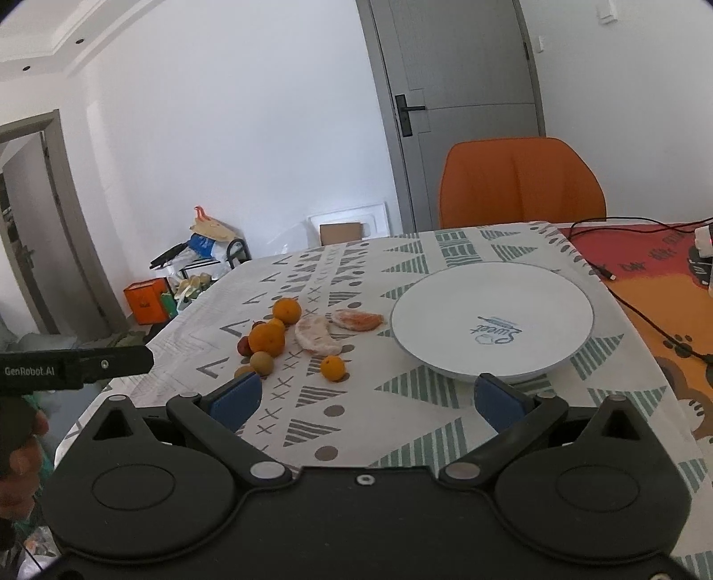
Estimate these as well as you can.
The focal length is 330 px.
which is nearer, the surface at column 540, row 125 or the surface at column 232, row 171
the surface at column 540, row 125
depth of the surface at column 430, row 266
0.51 meters
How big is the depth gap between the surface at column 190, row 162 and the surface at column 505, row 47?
0.53 meters
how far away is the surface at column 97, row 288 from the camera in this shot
2.18 meters
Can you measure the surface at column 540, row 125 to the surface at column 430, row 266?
1.59 meters
